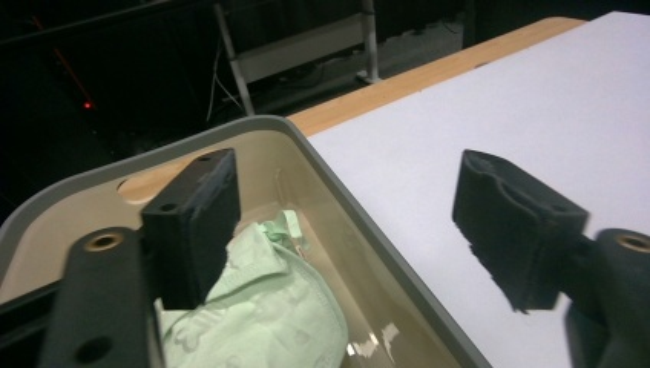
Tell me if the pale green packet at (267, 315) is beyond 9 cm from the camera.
yep

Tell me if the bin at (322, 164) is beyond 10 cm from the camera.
yep

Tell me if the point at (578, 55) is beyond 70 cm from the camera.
nope

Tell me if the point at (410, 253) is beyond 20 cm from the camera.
yep

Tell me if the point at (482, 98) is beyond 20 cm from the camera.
yep

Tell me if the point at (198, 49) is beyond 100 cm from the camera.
yep

